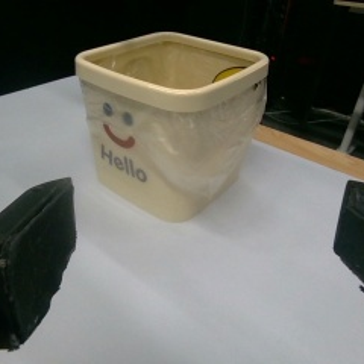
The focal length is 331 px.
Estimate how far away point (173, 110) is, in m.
0.268
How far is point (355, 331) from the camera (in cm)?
25.9
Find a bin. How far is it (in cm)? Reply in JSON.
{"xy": [155, 163], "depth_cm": 31.2}
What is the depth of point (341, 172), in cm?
48.8
